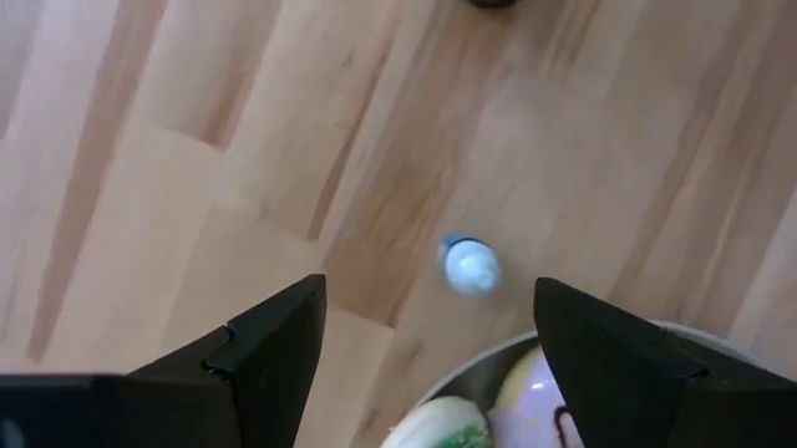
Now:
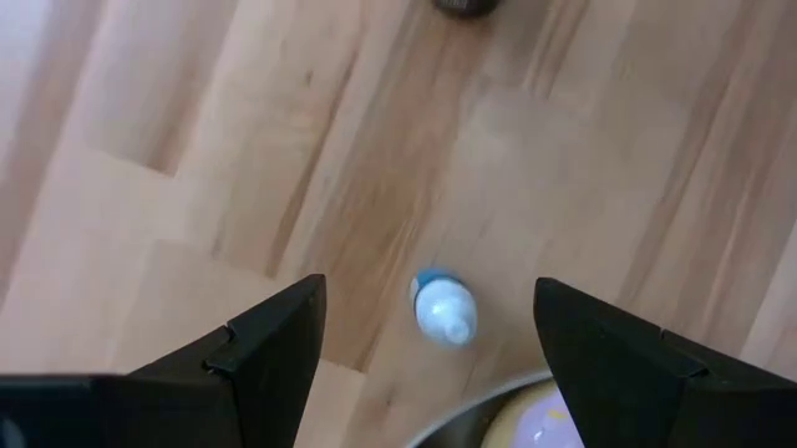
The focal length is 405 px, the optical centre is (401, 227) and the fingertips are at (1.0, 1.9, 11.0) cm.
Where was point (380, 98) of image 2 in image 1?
[411, 82]
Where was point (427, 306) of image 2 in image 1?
[454, 263]
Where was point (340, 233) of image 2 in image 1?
[374, 202]
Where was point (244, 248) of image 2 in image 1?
[288, 215]
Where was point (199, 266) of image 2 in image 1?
[248, 232]
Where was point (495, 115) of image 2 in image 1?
[515, 98]
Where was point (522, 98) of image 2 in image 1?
[540, 83]
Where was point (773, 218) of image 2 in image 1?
[769, 198]
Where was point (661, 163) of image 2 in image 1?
[665, 147]
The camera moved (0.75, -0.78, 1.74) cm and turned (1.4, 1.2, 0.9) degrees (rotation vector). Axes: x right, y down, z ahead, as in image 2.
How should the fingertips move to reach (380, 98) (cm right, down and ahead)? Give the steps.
Same point in image 1: (411, 82)
Lens distortion: small
With the camera's turn undone = (411, 82) rotated by (-1.4, -1.2, -0.9) degrees = (400, 93)
Shift in x = 400 - 380 = 20 px
Pixels from centre = 400 - 401 = -1 px
Depth = (focal length × move right - pixels from centre × move ahead) / shift = (405 × 0.75 - (-1) × 1.74) / 20 = (303.75 - (-1.74)) / 20 = 305.49 / 20 = 15.3 cm
Right of the camera = (x - centre x) × depth / focal length = (380 - 401) × 15.3 / 405 = -0.8 cm
Down from the camera = (y - centre y) × depth / focal length = (98 - 227) × 15.3 / 405 = -4.9 cm
From the fingertips = (right, down, depth) - fingertips = (-0.8, -4.9, 15.3) - (1.0, 1.9, 11.0) = (-1.8, -6.8, 4.3) cm
Is that point where the fingertips would close? no
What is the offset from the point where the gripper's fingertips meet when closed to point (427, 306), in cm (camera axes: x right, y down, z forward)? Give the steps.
Same point in image 1: (454, 263)
Lens distortion: small
With the camera's turn undone = (454, 263) rotated by (-1.4, -1.2, -0.9) degrees = (446, 272)
Shift in y = 272 - 306 = -34 px
Pixels from centre = 272 - 227 = 45 px
Depth = (focal length × move down - pixels from centre × move ahead) / shift = (405 × (-0.78) - 45 × 1.74) / (-34) = (-315.9 - 78.3) / (-34) = -394.2 / (-34) = 11.6 cm
Right of the camera = (x - centre x) × depth / focal length = (427 - 401) × 11.6 / 405 = 0.7 cm
Down from the camera = (y - centre y) × depth / focal length = (306 - 227) × 11.6 / 405 = 2.3 cm
From the fingertips = (right, down, depth) - fingertips = (0.7, 2.3, 11.6) - (1.0, 1.9, 11.0) = (-0.3, 0.4, 0.6) cm
Is that point where the fingertips would close? yes
